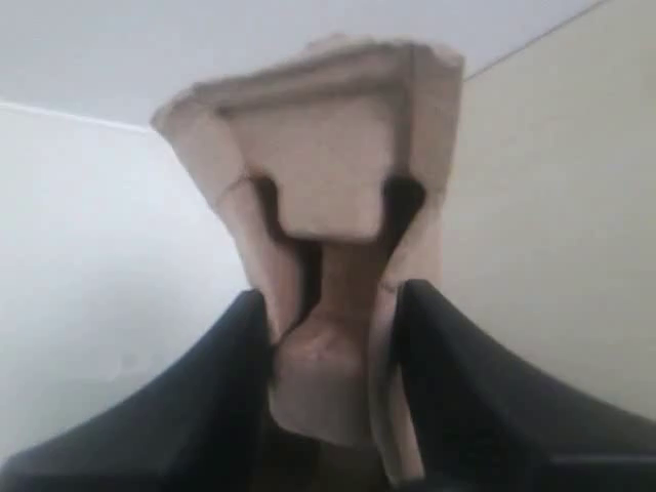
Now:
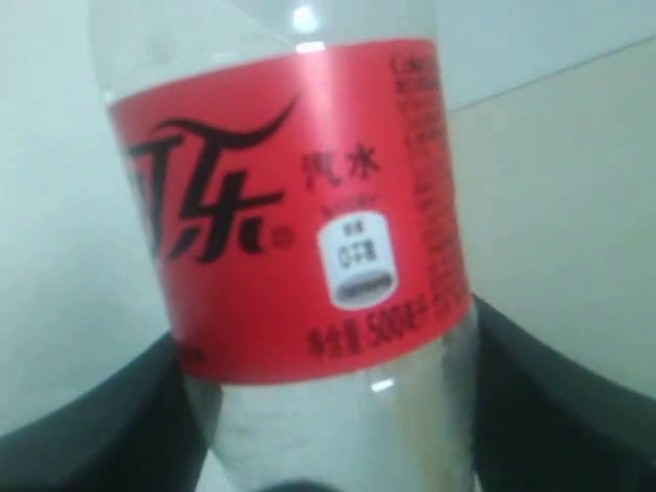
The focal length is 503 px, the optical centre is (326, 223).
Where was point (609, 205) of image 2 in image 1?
[514, 256]
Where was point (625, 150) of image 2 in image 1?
[519, 192]
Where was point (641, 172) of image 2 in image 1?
[538, 217]
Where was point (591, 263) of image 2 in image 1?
[509, 324]
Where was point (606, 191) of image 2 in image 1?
[508, 240]
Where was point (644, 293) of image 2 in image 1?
[565, 355]
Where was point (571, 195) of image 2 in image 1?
[476, 247]
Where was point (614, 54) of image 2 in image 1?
[489, 87]
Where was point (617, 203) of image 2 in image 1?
[521, 253]
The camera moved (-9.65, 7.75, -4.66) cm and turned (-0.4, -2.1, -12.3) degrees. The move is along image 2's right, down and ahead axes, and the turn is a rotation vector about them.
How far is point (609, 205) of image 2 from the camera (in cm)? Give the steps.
Same point in image 1: (514, 256)
Lens distortion: small
Without the rotation = (514, 256) rotated by (0.4, 2.1, 12.3) degrees = (524, 295)
Parallax in y = 295 - 205 = 90 px
Pixels from centre = 295 - 223 = 72 px
Depth = (focal length · move down - pixels from centre · move ahead) / parallax = (503 · 7.75 - 72 · (-4.66)) / 90 = (3898.25 - (-335.52)) / 90 = 4233.77 / 90 = 47.0 cm
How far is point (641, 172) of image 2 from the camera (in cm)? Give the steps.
Same point in image 1: (538, 217)
Lens distortion: small
Without the rotation = (538, 217) rotated by (0.4, 2.1, 12.3) degrees = (557, 261)
Parallax in y = 261 - 172 = 89 px
Pixels from centre = 261 - 223 = 38 px
Depth = (focal length · move down - pixels from centre · move ahead) / parallax = (503 · 7.75 - 38 · (-4.66)) / 89 = (3898.25 - (-177.08)) / 89 = 4075.33 / 89 = 45.8 cm
